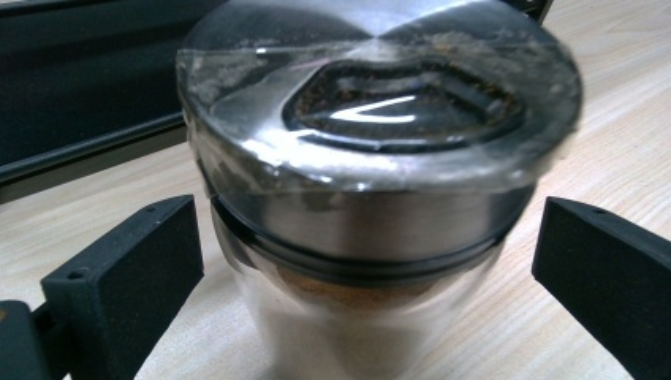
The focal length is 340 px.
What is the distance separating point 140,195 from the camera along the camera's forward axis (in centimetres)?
18.4

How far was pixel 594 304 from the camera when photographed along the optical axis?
0.076 m

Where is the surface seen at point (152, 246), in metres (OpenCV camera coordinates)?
(-0.038, 0.012, 0.072)

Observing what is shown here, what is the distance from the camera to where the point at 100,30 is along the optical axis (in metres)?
0.266

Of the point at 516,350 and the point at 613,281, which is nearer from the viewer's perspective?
the point at 613,281

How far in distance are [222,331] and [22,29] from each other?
0.294m

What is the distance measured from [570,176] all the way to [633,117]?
0.103m

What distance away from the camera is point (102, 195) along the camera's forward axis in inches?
7.21

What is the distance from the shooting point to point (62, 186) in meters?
0.186

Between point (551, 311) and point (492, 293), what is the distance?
25 mm

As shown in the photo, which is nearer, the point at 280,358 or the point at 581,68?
the point at 280,358

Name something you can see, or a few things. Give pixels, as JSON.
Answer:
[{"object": "metal lid", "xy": [380, 151]}]

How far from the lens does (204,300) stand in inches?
5.79

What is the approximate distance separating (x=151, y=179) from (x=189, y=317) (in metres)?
0.088

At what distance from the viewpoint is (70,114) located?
0.647 feet

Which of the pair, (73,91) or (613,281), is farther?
(73,91)

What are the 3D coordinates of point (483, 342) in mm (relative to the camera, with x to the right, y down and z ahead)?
(60, 62, 139)

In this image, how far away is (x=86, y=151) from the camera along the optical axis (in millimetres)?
184
